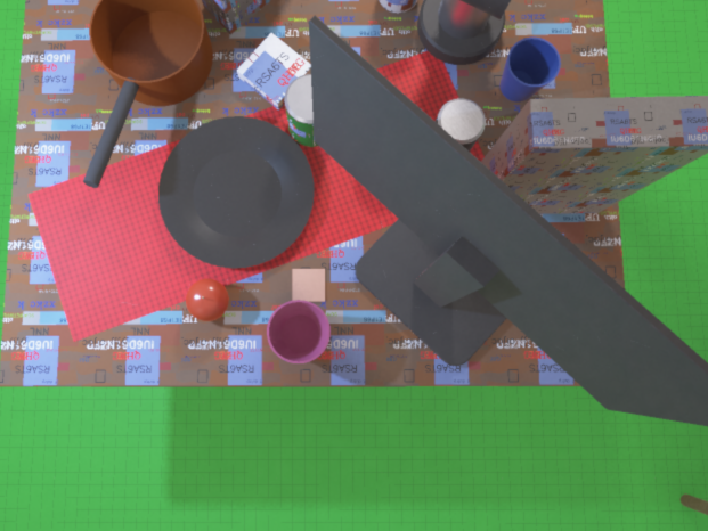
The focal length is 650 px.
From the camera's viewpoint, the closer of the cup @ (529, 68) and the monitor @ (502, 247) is the monitor.
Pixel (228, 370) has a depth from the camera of 96.7 cm.
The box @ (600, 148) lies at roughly 71.2 cm from the camera.
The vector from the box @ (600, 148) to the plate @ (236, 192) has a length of 53.0 cm.
